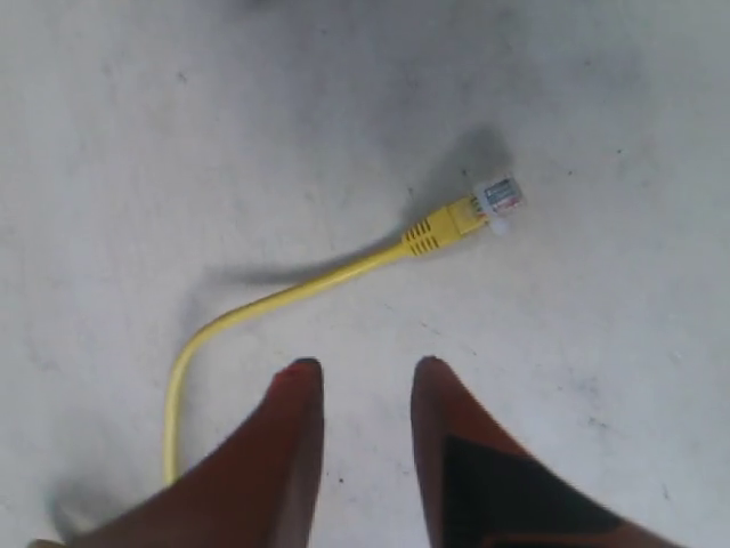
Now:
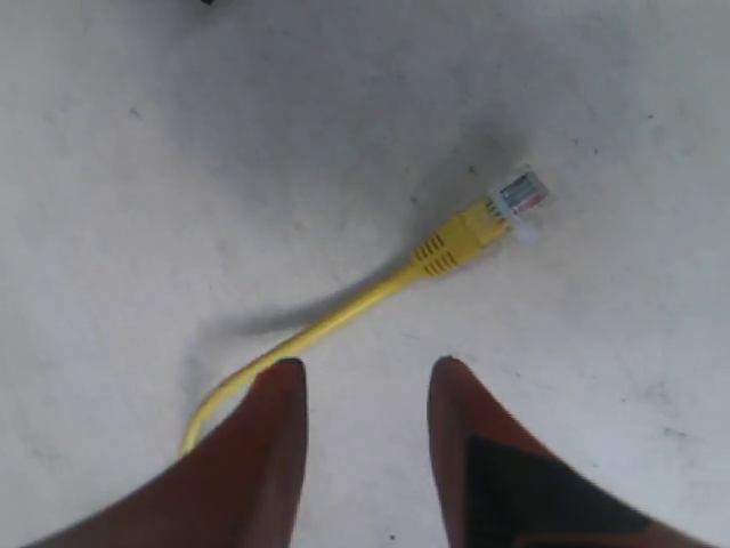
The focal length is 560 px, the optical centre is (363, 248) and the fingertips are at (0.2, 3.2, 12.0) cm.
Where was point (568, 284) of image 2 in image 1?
[528, 280]
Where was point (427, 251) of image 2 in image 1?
[416, 234]
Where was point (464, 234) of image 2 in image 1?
[449, 223]
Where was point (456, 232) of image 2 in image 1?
[442, 220]
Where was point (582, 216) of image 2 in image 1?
[548, 223]
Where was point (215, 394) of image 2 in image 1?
[207, 328]
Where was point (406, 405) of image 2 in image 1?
[376, 366]
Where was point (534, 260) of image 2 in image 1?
[503, 255]
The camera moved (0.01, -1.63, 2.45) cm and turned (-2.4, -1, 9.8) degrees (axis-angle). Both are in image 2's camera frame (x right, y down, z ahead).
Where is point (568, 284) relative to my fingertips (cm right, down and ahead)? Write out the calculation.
Match in image 1: (528, 280)
Lens distortion: small
With the camera's turn undone = (528, 280) rotated by (2.4, 1, -9.8) degrees = (540, 227)
Shift in y = 227 - 284 = -57 px
Pixels from centre = 227 - 248 = -21 px
Depth = (focal length * move down - pixels from centre * move ahead) / shift = (560 * (-1.63) - (-21) * 2.45) / (-57) = (-912.8 - (-51.45)) / (-57) = -861.35 / (-57) = 15.1 cm
Right of the camera = (x - centre x) * depth / focal length = (568 - 363) * 15.1 / 560 = 5.5 cm
Down from the camera = (y - centre y) * depth / focal length = (284 - 248) * 15.1 / 560 = 1.0 cm
From the fingertips = (right, down, depth) - fingertips = (5.5, 1.0, 15.1) - (0.2, 3.2, 12.0) = (5.3, -2.2, 3.1) cm
If I closed now, would that point be between the fingertips? no
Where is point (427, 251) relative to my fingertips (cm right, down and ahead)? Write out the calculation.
Match in image 1: (416, 234)
Lens distortion: small
With the camera's turn undone = (416, 234) rotated by (2.4, 1, -9.8) degrees = (421, 201)
Shift in y = 201 - 251 = -50 px
Pixels from centre = 201 - 248 = -47 px
Depth = (focal length * move down - pixels from centre * move ahead) / shift = (560 * (-1.63) - (-47) * 2.45) / (-50) = (-912.8 - (-115.15)) / (-50) = -797.65 / (-50) = 16.0 cm
Right of the camera = (x - centre x) * depth / focal length = (427 - 363) * 16.0 / 560 = 1.8 cm
Down from the camera = (y - centre y) * depth / focal length = (251 - 248) * 16.0 / 560 = 0.1 cm
From the fingertips = (right, down, depth) - fingertips = (1.8, 0.1, 16.0) - (0.2, 3.2, 12.0) = (1.6, -3.1, 4.0) cm
If I closed now, would that point be between the fingertips? no
